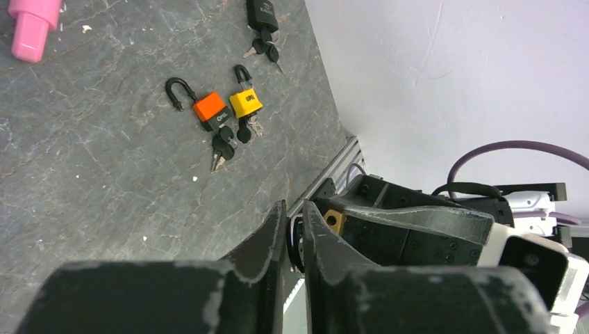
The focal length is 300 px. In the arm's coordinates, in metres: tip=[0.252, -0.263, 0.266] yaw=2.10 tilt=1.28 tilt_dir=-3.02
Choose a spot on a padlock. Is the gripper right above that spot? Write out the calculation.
Padlock: at (246, 104)
Spot straight below the gripper: (90, 216)
Error right in the image ≈ 0.180 m
Error up in the image ≈ 0.174 m
Image right, in the arm's axes = (cos(yaw), sin(yaw)) = (cos(2.10), sin(2.10)) = (-0.505, 0.863)
Image up, in the arm's axes = (-sin(yaw), cos(yaw)) = (-0.863, -0.505)
Move = error right * image right + error up * image up = 0.180 * (-0.505, 0.863) + 0.174 * (-0.863, -0.505) = (-0.241, 0.067) m
New position = tip + move = (0.252, -0.263) + (-0.241, 0.067) = (0.011, -0.196) m
Distance to move = sqrt((-0.241)^2 + 0.067^2) = 0.250 m
Lined up (within 0.02 m)? 0.250 >= 0.02, so no
